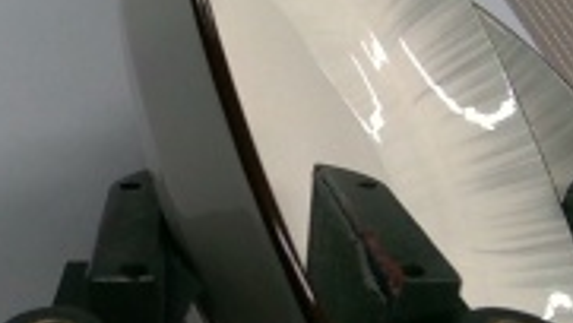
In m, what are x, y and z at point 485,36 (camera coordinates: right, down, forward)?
(0.067, -0.043, 0.253)

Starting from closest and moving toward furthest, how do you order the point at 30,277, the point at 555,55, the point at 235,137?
the point at 235,137 → the point at 30,277 → the point at 555,55

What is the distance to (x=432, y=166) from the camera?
0.239 metres

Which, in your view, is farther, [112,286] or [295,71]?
[295,71]

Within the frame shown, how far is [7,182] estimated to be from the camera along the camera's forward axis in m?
0.158

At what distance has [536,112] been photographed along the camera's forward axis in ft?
0.831

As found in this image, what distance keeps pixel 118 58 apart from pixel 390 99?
0.306ft

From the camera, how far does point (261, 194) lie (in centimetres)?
7.3

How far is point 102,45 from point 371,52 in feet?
0.297

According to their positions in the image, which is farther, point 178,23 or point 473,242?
point 473,242

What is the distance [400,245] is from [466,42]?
180 millimetres

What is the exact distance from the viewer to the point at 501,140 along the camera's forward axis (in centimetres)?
24.8

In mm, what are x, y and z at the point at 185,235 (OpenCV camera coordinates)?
(-13, 9, 84)

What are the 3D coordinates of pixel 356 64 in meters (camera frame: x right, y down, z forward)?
(0.022, -0.032, 0.236)

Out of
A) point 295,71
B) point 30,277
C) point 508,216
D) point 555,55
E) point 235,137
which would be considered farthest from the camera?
point 555,55

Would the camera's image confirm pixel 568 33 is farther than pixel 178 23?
Yes

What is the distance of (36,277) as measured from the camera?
0.488 feet

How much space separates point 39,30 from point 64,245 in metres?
0.069

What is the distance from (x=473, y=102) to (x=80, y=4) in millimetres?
136

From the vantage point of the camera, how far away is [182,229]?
85mm

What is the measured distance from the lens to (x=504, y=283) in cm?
22.7

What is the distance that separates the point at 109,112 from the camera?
189mm
